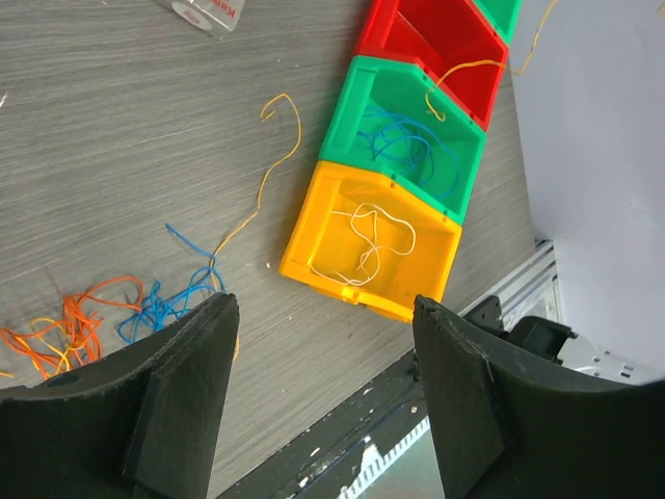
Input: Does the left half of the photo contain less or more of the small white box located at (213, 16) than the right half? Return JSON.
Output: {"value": "more"}
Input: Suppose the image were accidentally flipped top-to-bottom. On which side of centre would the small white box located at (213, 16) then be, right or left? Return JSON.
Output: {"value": "left"}
